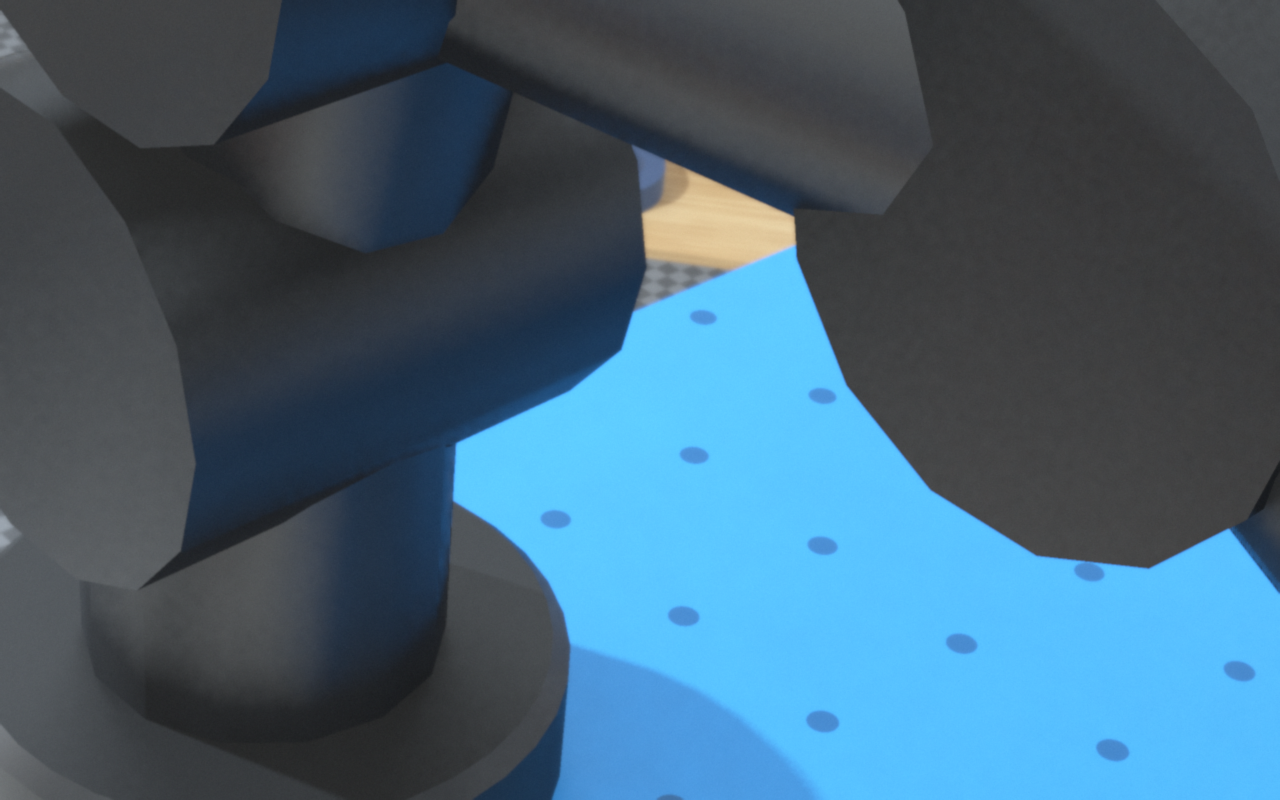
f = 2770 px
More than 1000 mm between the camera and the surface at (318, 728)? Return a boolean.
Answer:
False
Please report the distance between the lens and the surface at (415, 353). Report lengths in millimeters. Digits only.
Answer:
499
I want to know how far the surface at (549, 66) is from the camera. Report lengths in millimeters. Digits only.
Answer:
435
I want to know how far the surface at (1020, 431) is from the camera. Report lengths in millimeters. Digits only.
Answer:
423
